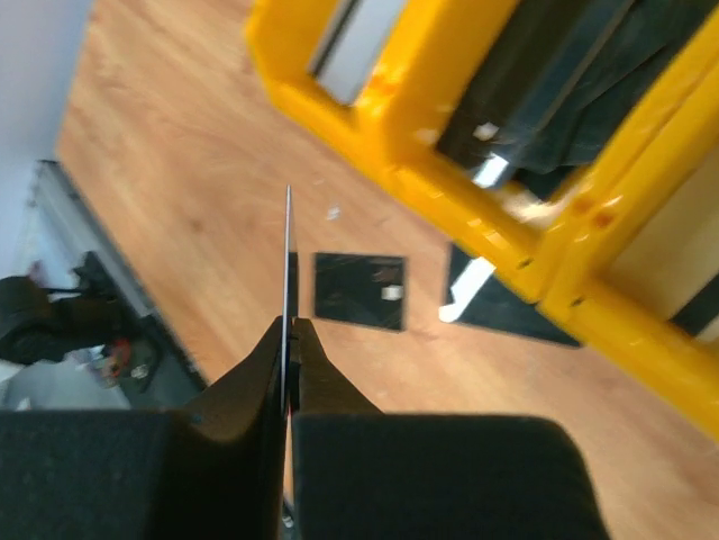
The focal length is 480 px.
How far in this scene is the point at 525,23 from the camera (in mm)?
267

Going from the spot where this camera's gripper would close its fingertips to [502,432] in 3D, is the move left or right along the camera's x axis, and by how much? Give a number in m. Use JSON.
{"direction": "right", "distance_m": 0.030}

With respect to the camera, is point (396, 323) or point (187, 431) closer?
point (187, 431)

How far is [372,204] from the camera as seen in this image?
35.2cm

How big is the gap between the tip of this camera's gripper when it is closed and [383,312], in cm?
20.8

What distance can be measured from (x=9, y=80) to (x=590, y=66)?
686 mm

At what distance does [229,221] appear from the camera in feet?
1.455

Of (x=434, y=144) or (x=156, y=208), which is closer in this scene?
(x=434, y=144)

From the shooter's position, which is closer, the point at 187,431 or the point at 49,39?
the point at 187,431

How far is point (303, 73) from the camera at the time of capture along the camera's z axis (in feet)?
1.144

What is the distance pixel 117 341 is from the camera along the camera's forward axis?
550mm

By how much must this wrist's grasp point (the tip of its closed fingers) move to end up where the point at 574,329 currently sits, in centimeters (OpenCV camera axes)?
(12.5, 1.0, 10.0)

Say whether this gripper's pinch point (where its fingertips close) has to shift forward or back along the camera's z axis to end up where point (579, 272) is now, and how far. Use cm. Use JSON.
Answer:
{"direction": "forward", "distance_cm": 6.7}

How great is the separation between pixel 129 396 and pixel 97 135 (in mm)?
329

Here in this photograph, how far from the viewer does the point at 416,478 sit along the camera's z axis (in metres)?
0.032

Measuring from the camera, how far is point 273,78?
337 millimetres

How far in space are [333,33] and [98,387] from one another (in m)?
0.533

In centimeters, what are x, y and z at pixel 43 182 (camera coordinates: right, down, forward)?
(-47.8, -13.2, 68.3)

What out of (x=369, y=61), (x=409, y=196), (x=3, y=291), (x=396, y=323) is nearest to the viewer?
(x=409, y=196)

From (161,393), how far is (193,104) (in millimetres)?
311

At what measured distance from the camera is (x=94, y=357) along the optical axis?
1.972 ft

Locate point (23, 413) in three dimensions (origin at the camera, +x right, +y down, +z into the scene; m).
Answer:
(-0.024, 0.010, 0.032)

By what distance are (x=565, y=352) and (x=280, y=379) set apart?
23.2 centimetres

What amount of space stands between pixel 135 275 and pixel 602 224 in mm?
504

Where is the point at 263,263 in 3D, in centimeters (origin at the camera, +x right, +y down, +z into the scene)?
(-8.5, -0.6, 42.0)

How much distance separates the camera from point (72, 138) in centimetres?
62.3

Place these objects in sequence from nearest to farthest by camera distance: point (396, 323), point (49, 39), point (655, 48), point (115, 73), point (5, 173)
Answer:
point (655, 48), point (396, 323), point (115, 73), point (49, 39), point (5, 173)
